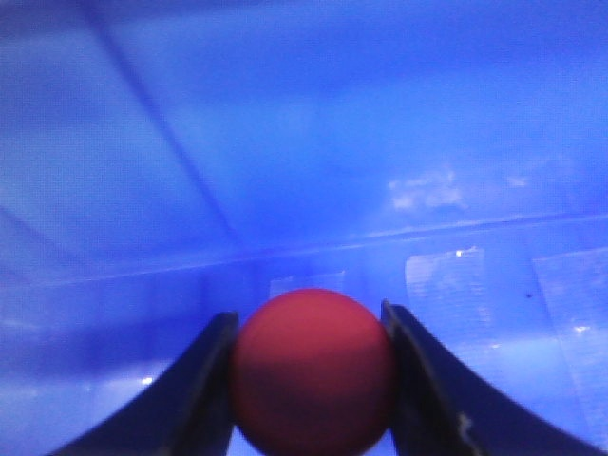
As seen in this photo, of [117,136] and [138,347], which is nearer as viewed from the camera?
[117,136]

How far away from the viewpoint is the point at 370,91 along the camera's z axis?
0.12 m

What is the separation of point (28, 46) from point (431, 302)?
0.15 m

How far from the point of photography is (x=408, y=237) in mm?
192

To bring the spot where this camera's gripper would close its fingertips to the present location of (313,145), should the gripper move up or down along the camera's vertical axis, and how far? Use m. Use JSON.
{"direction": "up", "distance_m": 0.053}

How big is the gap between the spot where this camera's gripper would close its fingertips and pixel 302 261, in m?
0.08

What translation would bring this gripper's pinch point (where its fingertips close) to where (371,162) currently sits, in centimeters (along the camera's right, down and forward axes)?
(1.9, -4.9, 3.1)

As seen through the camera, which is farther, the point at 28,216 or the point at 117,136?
the point at 28,216

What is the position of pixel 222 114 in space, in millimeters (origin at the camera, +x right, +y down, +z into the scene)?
(-20, -27, 121)

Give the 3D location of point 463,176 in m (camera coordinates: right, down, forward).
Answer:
(0.055, -0.014, 0.160)

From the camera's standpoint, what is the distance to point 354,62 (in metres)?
0.11

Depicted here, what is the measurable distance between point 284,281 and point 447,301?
2.53 inches

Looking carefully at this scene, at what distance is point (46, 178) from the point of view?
140 mm

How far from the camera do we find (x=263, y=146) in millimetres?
135

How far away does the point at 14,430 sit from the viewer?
0.18m

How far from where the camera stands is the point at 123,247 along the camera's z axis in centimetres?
18.5

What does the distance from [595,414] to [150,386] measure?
0.15m

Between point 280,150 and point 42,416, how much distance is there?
0.451 ft

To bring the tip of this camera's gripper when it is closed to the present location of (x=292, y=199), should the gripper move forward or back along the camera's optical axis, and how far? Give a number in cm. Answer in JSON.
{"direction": "forward", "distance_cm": 4.7}

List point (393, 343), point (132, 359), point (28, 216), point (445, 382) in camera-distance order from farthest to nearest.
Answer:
point (132, 359) → point (28, 216) → point (393, 343) → point (445, 382)

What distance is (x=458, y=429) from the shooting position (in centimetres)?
6.6

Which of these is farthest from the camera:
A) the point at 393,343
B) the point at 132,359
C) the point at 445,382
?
the point at 132,359

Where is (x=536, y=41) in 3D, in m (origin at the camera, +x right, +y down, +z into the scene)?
(0.055, -0.041, 0.109)

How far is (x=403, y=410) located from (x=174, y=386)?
46 mm

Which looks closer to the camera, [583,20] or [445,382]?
[445,382]

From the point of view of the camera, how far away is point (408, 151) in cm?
14.4

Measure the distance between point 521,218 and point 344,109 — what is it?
0.11m
